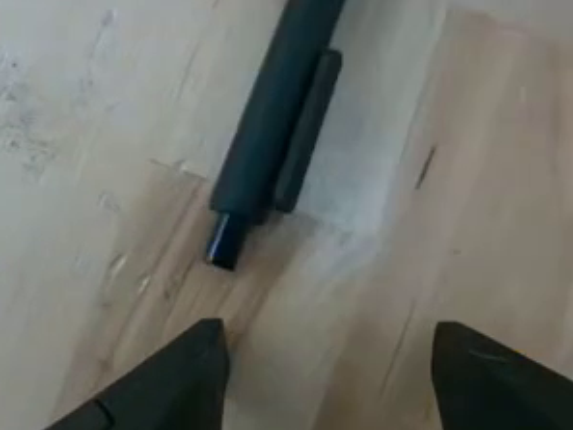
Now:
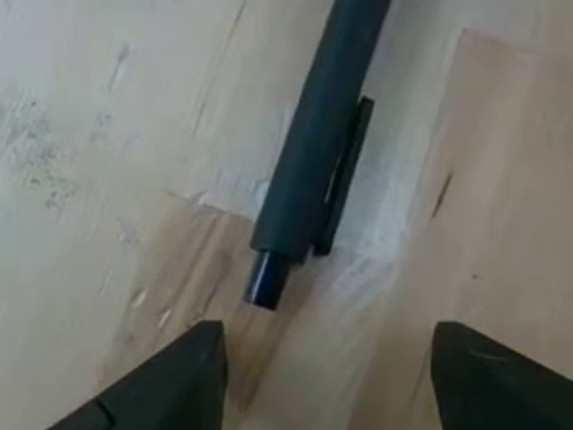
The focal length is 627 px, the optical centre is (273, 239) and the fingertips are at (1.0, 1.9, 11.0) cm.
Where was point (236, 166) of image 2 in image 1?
[216, 134]
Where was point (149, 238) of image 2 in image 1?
[129, 204]
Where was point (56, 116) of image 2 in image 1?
[37, 79]
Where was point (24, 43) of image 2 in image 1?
[5, 3]
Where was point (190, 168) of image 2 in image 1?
[172, 135]
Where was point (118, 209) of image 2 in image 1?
[98, 174]
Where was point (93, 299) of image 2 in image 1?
[71, 264]
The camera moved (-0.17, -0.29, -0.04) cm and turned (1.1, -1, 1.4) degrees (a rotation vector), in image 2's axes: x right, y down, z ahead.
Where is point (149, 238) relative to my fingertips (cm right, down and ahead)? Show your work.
In image 1: (129, 204)
Lens distortion: small
With the camera's turn undone = (129, 204) rotated by (-1.1, 1, -1.4) degrees = (140, 220)
Disparity in y = 220 - 238 = -18 px
Pixels from centre = 220 - 239 = -19 px
Depth = (focal length * move down - pixels from centre * move ahead) / disparity = (627 * (-0.29) - (-19) * (-0.04)) / (-18) = (-181.83 - 0.76) / (-18) = -182.59 / (-18) = 10.1 cm
Right of the camera = (x - centre x) * depth / focal length = (149 - 273) * 10.1 / 627 = -2.0 cm
Down from the camera = (y - centre y) * depth / focal length = (238 - 239) * 10.1 / 627 = 0.0 cm
From the fingertips = (right, down, depth) - fingertips = (-2.0, 0.0, 10.1) - (1.0, 1.9, 11.0) = (-3.0, -1.9, -0.9) cm
Between the fingers? no
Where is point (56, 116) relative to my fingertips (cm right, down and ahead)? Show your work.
In image 1: (37, 79)
Lens distortion: small
With the camera's turn undone = (37, 79) rotated by (-1.1, 1, -1.4) degrees = (47, 98)
Disparity in y = 98 - 116 = -18 px
Pixels from centre = 98 - 239 = -141 px
Depth = (focal length * move down - pixels from centre * move ahead) / disparity = (627 * (-0.29) - (-141) * (-0.04)) / (-18) = (-181.83 - 5.64) / (-18) = -187.47 / (-18) = 10.4 cm
Right of the camera = (x - centre x) * depth / focal length = (56 - 273) * 10.4 / 627 = -3.6 cm
Down from the camera = (y - centre y) * depth / focal length = (116 - 239) * 10.4 / 627 = -2.0 cm
From the fingertips = (right, down, depth) - fingertips = (-3.6, -2.0, 10.4) - (1.0, 1.9, 11.0) = (-4.6, -3.9, -0.6) cm
Between the fingers? no
